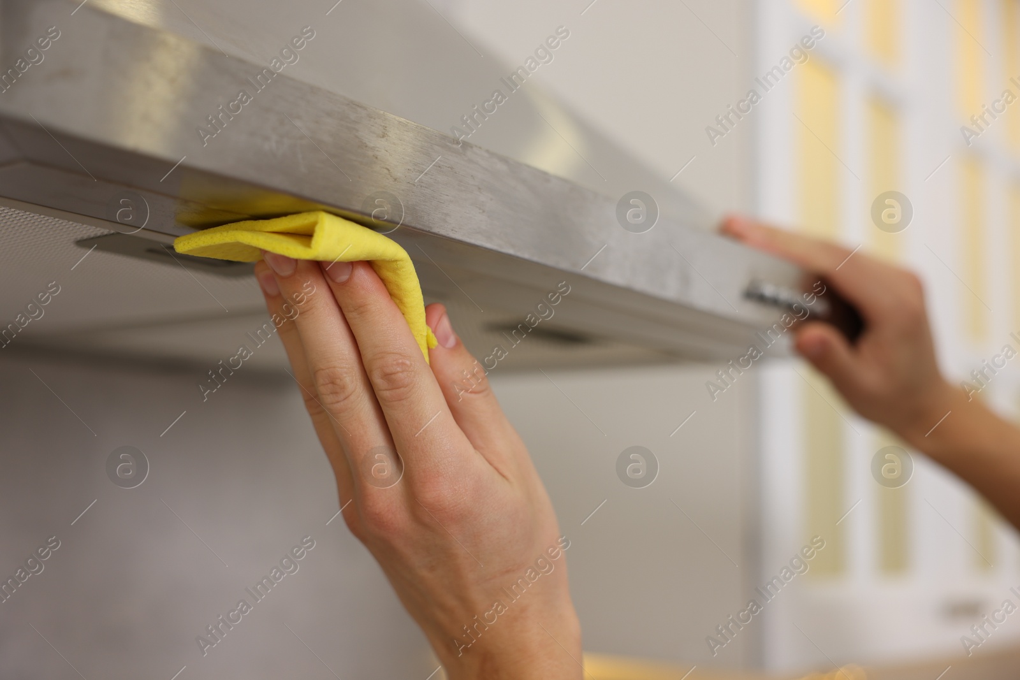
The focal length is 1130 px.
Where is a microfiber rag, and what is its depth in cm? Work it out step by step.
Pixel: (320, 248)
Endpoints: (178, 238), (421, 287)
Span in pixels = √((421 - 178)² + (287 - 238)²) = 248 px
Real span ≈ 9.0 cm
Distance = focal length × real span / span in pixels = 1130 × 9.0 / 248 = 41.0 cm
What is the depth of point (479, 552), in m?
0.497
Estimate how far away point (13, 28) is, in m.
0.339
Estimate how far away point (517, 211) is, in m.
0.442
